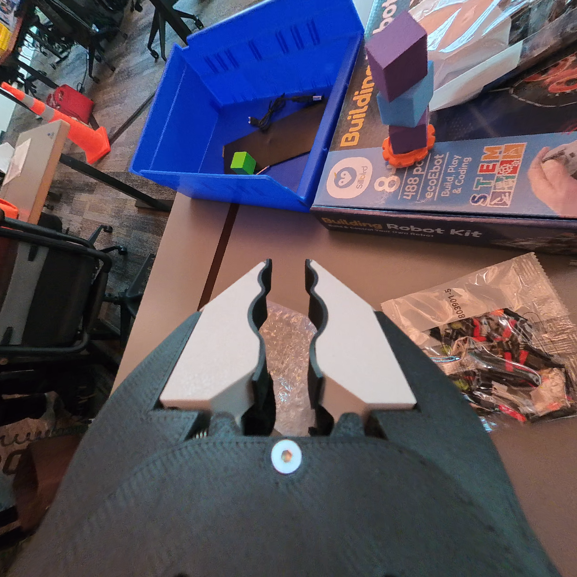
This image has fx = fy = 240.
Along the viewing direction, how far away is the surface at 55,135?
Estimated at 109 cm.

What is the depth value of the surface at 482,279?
I'd estimate 21 cm.

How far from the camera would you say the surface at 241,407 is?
Depth: 7 cm.

